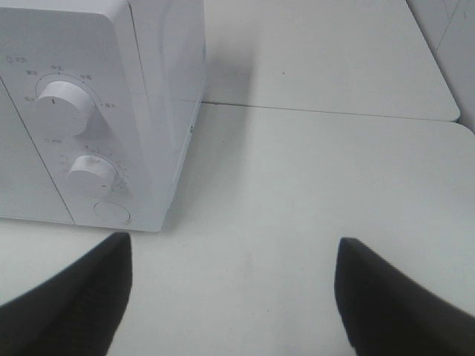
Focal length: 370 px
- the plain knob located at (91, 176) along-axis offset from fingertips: 18 centimetres.
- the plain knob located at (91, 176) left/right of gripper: Left.
